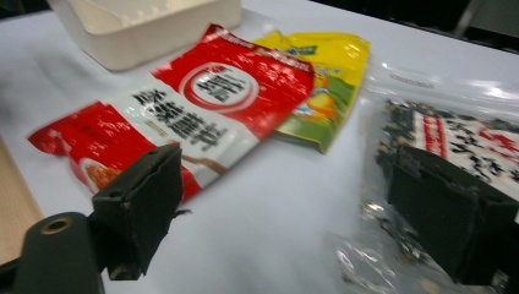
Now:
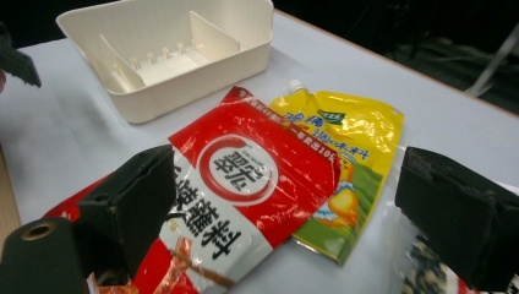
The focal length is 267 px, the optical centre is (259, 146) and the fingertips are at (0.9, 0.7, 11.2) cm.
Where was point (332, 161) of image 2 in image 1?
[308, 71]
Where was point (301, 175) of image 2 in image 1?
[280, 85]
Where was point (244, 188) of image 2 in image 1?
[227, 99]
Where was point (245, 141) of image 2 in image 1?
[224, 67]
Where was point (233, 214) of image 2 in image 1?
[218, 119]
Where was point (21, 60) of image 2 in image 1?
out of view
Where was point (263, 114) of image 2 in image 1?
[240, 44]
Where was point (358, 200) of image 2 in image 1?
[334, 100]
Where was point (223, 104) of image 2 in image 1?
[200, 41]
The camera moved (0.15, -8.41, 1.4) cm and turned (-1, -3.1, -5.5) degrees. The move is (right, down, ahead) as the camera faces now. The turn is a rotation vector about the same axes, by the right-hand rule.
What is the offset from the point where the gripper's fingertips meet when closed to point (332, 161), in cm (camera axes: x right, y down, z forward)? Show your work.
In image 1: (308, 71)
Lens distortion: small
Corrected for the turn = (308, 71) rotated by (1, 3.1, 5.5) degrees = (331, 71)
Shift in y = 71 - 161 = -90 px
Pixels from centre = 71 - 146 = -75 px
Depth = (focal length * move down - pixels from centre * move ahead) / shift = (267 * (-8.41) - (-75) * 1.4) / (-90) = (-2245.47 - (-105)) / (-90) = -2140.47 / (-90) = 23.8 cm
Right of the camera = (x - centre x) * depth / focal length = (332 - 259) * 23.8 / 267 = 6.5 cm
Down from the camera = (y - centre y) * depth / focal length = (161 - 146) * 23.8 / 267 = 1.3 cm
Offset = (right, down, depth) - fingertips = (6.5, 1.3, 23.8) - (0.9, 0.7, 11.2) = (5.6, 0.6, 12.6) cm
Between the fingers? no
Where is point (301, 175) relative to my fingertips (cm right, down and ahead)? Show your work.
In image 1: (280, 85)
Lens distortion: small
Corrected for the turn = (280, 85) rotated by (1, 3.1, 5.5) degrees = (301, 83)
Shift in y = 83 - 175 = -92 px
Pixels from centre = 83 - 146 = -63 px
Depth = (focal length * move down - pixels from centre * move ahead) / shift = (267 * (-8.41) - (-63) * 1.4) / (-92) = (-2245.47 - (-88.2)) / (-92) = -2157.27 / (-92) = 23.4 cm
Right of the camera = (x - centre x) * depth / focal length = (301 - 259) * 23.4 / 267 = 3.7 cm
Down from the camera = (y - centre y) * depth / focal length = (175 - 146) * 23.4 / 267 = 2.5 cm
Offset = (right, down, depth) - fingertips = (3.7, 2.5, 23.4) - (0.9, 0.7, 11.2) = (2.8, 1.8, 12.2) cm
Between the fingers? no
